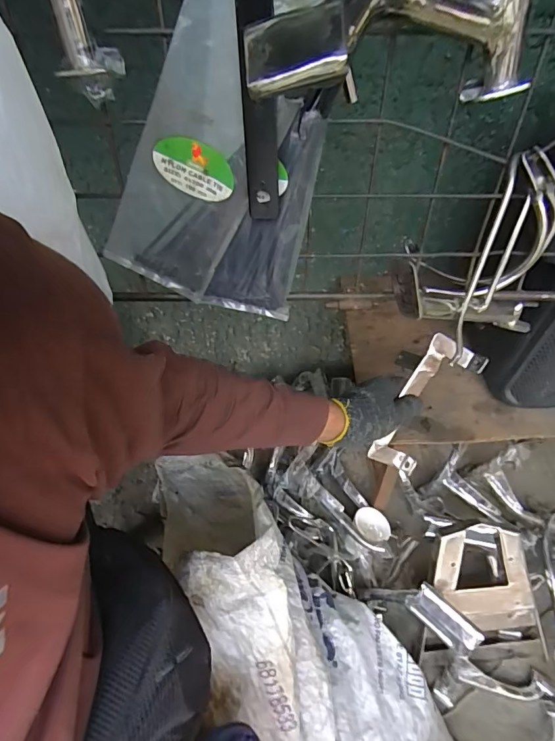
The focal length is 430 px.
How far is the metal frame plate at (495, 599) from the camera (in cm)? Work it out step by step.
Edges: (484, 524), (484, 632)
True size ≈ 20.1 cm
Size in the image = 632 - 524 = 108 px
Depth = focal length · true size / size in the image = 430 · 20.1 / 108 = 80.0 cm
